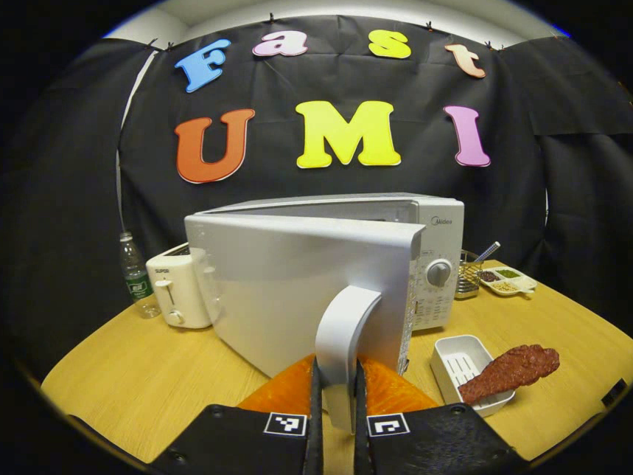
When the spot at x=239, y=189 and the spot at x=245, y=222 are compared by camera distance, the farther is the spot at x=239, y=189.
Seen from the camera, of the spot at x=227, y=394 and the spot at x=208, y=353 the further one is the spot at x=208, y=353.
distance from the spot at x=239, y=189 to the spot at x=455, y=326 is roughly 73 cm
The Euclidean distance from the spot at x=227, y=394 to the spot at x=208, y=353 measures 11 cm.
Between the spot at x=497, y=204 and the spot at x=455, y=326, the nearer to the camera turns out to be the spot at x=455, y=326.
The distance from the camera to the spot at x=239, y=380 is 26 cm.
